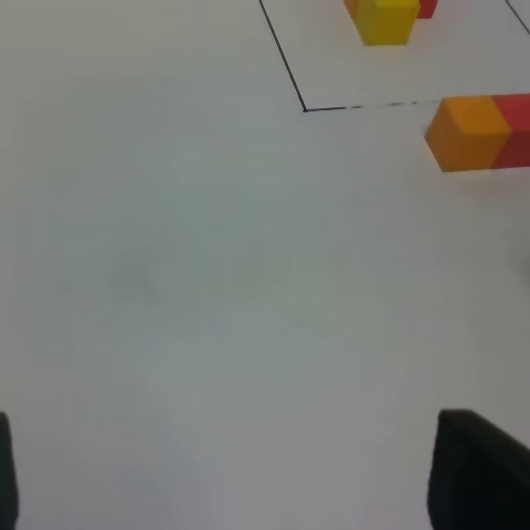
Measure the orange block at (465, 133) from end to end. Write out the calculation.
Real span ≈ 6.3 cm
Opposite edges: (426, 136), (510, 130)
Apparent span = √((510 − 426)² + (136 − 130)²) = 84 px
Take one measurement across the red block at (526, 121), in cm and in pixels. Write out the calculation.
Real span ≈ 5.3 cm
Opposite edges: (526, 94), (526, 166)
Apparent span = 166 − 94 = 72 px
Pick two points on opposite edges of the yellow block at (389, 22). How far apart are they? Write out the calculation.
Real span ≈ 5.2 cm
Opposite edges: (356, 22), (414, 22)
Apparent span = 414 − 356 = 58 px
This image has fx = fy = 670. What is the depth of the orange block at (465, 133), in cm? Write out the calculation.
Depth = focal length × real span ÷ apparent span = 670 × 6.3 ÷ 84 = 50.2 cm
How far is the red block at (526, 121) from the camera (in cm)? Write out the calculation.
Depth = focal length × real span ÷ apparent span = 670 × 5.3 ÷ 72 = 49.3 cm
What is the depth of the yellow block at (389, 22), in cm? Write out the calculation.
Depth = focal length × real span ÷ apparent span = 670 × 5.2 ÷ 58 = 60.1 cm
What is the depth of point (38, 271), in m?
0.422
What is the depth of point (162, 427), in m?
0.365
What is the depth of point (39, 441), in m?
0.355
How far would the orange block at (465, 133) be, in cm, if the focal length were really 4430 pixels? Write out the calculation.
Depth = focal length × real span ÷ apparent span = 4430 × 6.3 ÷ 84 = 332.2 cm
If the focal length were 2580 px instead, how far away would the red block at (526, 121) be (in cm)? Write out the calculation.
Depth = focal length × real span ÷ apparent span = 2580 × 5.3 ÷ 72 = 189.9 cm
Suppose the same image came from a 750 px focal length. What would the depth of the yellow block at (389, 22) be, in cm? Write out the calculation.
Depth = focal length × real span ÷ apparent span = 750 × 5.2 ÷ 58 = 67.2 cm
